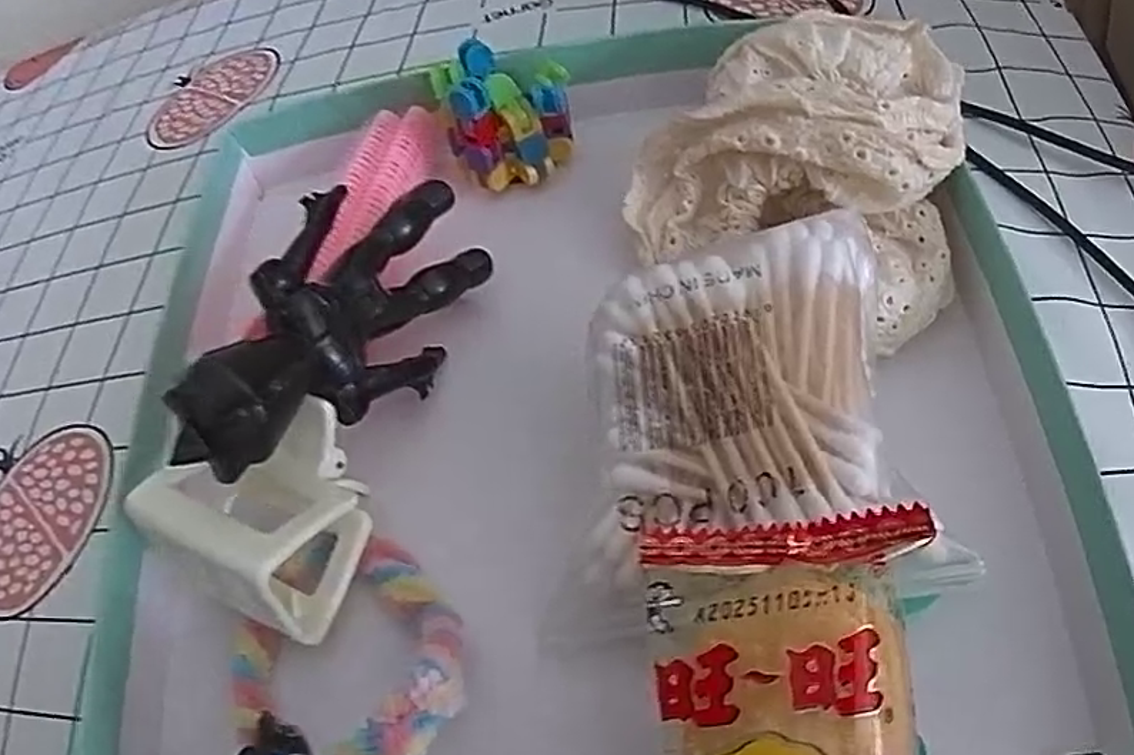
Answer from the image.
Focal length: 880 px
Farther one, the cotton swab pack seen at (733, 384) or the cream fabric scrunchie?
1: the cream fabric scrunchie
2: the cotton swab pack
1
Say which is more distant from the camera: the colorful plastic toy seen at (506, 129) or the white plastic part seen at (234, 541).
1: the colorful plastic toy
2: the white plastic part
1
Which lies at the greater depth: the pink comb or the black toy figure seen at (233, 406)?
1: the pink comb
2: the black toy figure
1
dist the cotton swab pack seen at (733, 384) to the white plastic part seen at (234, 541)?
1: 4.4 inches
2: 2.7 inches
1
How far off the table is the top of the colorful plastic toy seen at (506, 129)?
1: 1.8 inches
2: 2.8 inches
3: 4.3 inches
1
